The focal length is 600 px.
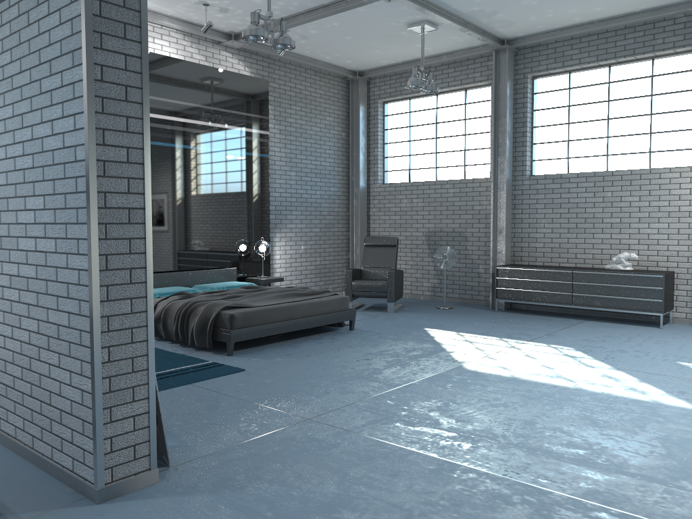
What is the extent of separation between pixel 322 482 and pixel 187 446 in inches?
37.1

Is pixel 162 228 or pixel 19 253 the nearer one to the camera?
pixel 19 253

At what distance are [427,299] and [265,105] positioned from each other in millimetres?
4132

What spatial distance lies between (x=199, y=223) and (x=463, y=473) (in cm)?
607

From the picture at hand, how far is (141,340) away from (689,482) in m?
2.82

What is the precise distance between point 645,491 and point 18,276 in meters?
3.42

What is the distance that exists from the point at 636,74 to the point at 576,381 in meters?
5.14

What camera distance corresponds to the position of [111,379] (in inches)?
111

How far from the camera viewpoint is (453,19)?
7.79 m

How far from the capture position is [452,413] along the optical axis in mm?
4110

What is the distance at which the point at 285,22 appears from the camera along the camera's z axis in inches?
244

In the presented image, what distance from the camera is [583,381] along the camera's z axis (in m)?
4.93

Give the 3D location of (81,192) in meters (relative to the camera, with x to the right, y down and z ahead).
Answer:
(-1.22, -0.31, 2.76)

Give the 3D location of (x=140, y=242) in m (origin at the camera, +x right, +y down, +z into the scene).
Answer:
(-0.99, -0.08, 2.90)

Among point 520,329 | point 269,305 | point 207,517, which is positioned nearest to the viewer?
point 207,517

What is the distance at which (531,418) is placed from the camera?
3.99 metres

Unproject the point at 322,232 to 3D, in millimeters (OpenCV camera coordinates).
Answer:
(-419, -466, 10458)

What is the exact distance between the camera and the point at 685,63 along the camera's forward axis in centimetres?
772

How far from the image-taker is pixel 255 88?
9010mm

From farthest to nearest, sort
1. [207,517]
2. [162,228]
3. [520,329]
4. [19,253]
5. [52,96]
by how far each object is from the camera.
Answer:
[162,228]
[520,329]
[19,253]
[52,96]
[207,517]

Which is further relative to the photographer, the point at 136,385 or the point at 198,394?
the point at 198,394

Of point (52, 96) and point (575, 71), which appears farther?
point (575, 71)

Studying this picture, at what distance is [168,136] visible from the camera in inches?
312
